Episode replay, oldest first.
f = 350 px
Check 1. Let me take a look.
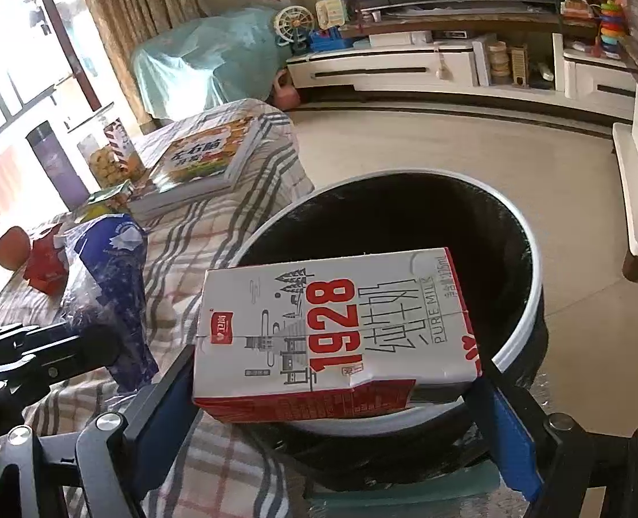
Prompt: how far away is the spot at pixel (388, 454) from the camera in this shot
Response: 0.4 feet

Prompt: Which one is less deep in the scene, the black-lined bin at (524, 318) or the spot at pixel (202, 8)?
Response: The black-lined bin at (524, 318)

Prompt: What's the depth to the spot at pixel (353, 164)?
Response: 4.5 feet

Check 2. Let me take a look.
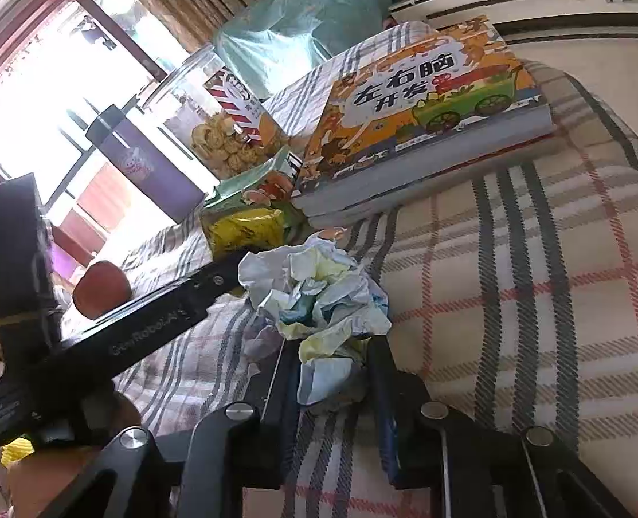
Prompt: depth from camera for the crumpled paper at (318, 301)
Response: 0.3 feet

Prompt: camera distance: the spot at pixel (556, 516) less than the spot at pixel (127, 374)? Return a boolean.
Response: True

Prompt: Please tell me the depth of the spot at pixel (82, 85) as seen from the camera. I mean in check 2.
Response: 8.5 feet

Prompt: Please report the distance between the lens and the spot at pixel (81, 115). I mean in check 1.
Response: 9.6 feet

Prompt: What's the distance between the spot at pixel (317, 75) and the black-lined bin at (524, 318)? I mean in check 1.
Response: 6.6 feet

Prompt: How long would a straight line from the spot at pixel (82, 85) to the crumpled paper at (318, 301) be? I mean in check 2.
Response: 12.5 feet

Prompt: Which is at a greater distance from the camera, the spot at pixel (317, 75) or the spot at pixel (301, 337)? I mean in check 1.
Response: The spot at pixel (317, 75)

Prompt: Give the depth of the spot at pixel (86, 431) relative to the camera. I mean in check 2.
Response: 0.4 feet

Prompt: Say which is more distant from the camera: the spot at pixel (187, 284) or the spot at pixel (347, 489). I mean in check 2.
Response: The spot at pixel (187, 284)

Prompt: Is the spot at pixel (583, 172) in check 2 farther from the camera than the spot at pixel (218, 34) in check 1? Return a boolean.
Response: False

